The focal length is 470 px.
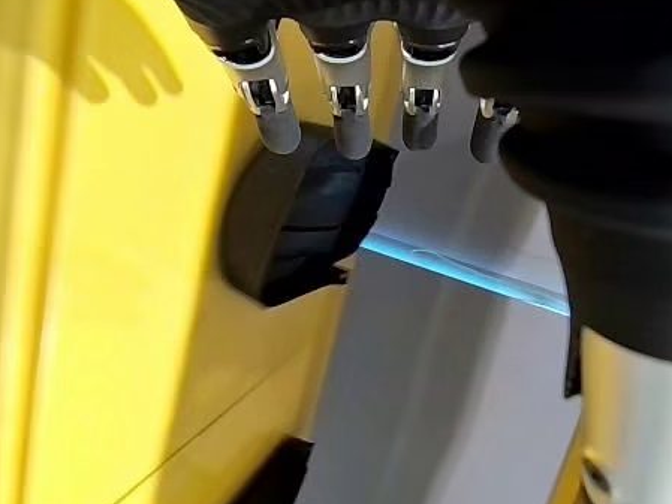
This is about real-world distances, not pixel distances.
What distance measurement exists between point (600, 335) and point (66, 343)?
220 mm

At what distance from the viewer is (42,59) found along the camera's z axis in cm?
16.9

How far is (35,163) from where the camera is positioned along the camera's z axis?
17.8cm

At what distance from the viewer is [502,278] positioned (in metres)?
0.794

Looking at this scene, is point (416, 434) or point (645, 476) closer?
point (645, 476)

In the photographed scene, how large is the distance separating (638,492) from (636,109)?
0.180ft

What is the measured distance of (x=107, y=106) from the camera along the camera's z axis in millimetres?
198

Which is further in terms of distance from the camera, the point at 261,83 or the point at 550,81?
the point at 261,83

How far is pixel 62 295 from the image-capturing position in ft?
0.678

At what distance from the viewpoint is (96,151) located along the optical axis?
200 millimetres

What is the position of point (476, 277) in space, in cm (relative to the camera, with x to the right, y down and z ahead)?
(24.8, 4.5, 80.5)

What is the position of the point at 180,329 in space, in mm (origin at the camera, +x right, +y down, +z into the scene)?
(-96, 48, 301)

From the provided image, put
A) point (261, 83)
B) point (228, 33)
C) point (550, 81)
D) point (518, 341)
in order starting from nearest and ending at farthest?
point (550, 81) < point (228, 33) < point (261, 83) < point (518, 341)

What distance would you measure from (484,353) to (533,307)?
12.1 centimetres

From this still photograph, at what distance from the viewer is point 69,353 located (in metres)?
0.220

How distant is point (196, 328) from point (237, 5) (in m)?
0.259

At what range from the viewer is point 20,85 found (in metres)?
0.168

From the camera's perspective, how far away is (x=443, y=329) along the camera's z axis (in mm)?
837

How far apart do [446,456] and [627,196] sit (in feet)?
3.033

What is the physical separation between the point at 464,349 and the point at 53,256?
0.743 meters

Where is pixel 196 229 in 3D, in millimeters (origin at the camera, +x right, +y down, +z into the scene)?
(-81, -13, 285)

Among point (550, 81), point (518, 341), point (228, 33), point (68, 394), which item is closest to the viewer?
point (550, 81)

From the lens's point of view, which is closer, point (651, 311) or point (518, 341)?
point (651, 311)
